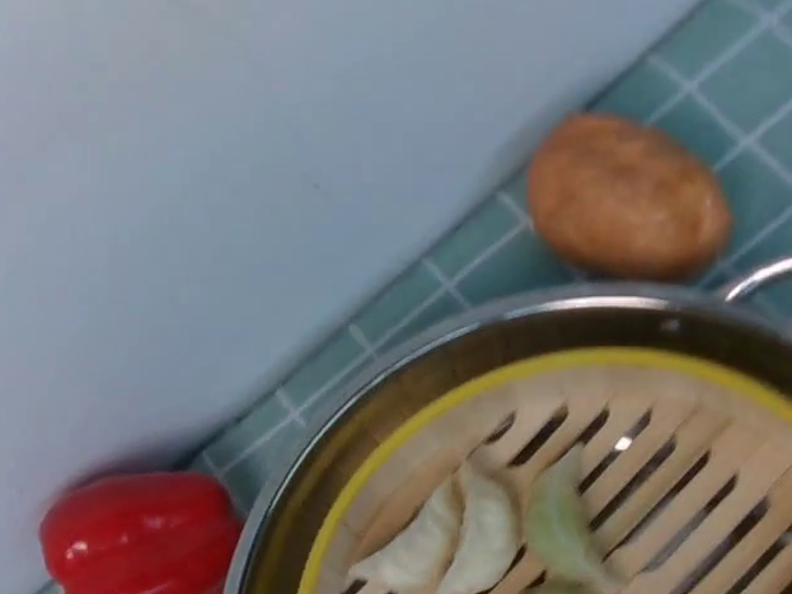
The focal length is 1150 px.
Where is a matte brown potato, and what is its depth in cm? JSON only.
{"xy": [627, 197], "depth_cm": 46.3}
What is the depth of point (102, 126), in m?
0.36
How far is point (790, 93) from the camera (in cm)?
50.4
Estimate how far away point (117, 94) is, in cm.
35.7
